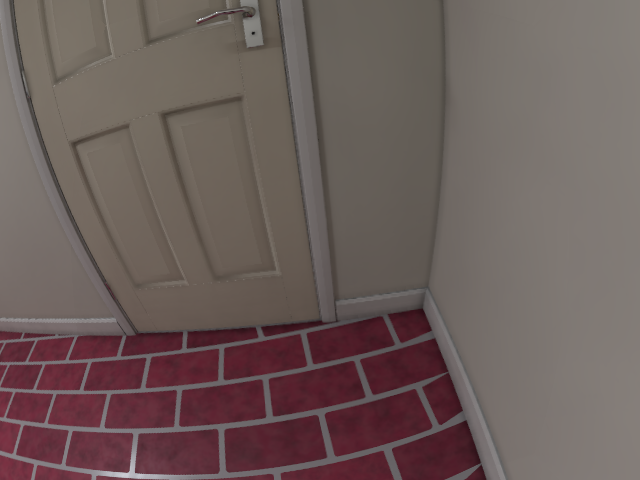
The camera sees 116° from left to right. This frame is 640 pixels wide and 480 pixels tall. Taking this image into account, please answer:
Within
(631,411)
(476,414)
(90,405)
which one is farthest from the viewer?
(90,405)

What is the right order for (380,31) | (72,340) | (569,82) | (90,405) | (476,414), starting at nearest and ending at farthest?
1. (569,82)
2. (380,31)
3. (476,414)
4. (90,405)
5. (72,340)

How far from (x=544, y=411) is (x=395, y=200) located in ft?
2.22

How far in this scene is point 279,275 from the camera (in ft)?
3.38

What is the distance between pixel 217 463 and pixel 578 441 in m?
0.88

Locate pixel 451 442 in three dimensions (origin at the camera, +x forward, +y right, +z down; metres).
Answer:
(0.708, 0.368, 0.566)

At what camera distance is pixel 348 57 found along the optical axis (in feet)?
2.21

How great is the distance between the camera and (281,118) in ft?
2.46

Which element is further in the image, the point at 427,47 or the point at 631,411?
the point at 427,47

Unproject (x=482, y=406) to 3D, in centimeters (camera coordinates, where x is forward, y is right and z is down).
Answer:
(68.7, 43.3, 44.4)

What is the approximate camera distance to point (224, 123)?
74.8 cm

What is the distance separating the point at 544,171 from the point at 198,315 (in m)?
1.15

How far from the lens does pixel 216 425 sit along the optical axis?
82.4 centimetres

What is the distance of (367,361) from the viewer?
3.240 feet

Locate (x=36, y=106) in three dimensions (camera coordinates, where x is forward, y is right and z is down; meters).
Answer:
(0.621, -0.854, -0.402)

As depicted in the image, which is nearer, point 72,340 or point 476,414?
point 476,414

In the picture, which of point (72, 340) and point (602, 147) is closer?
point (602, 147)

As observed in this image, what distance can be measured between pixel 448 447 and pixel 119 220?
3.921 ft

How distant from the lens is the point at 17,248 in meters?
0.88

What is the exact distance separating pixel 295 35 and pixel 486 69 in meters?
0.43

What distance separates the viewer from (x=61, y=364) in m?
1.00

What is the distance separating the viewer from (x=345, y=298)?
1.11 metres

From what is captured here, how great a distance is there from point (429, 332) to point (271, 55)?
3.283 feet
